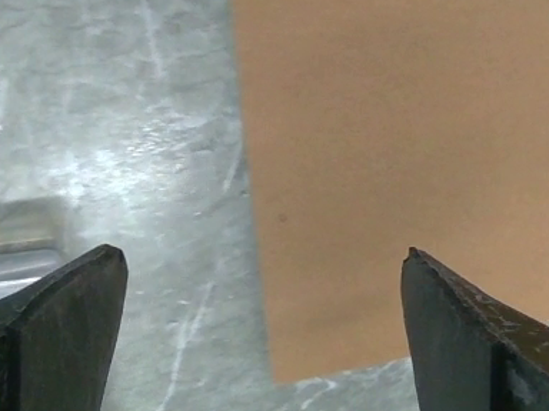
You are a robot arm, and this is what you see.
Query: What's the depth of the spot at pixel x=448, y=97 in this frame? A rough figure will do. Tell me briefly.
Result: Close to 28 cm.
Query: Looking at this photo, what's the depth of the spot at pixel x=9, y=52? A rough figure will do. Tell me briefly.
Result: Roughly 24 cm.
Query: Say the depth of the spot at pixel x=163, y=137. A rough figure will do. Tell me briefly.
Result: 27 cm.
Query: Distance between the spot at pixel x=9, y=52 and the spot at pixel x=163, y=137 please
A rough figure will do. Tell me briefly.
Result: It comes to 7 cm.
Query: Using depth, how far is the spot at pixel x=485, y=137 from the spot at pixel x=422, y=351? A rough figure will do. Tell me briefly.
Result: Best guess: 19 cm.
Query: Less than 5 cm between the lens and the spot at pixel x=422, y=351? True or false?
Result: False.
Query: Between the spot at pixel x=448, y=97 and the spot at pixel x=386, y=217, how far is it? A rough figure will do. Tell me briefly.
Result: approx 6 cm
Query: How far back from the lens is the spot at pixel x=322, y=126? A rough figure will do. Tell me briefly.
Result: Estimated at 27 cm.
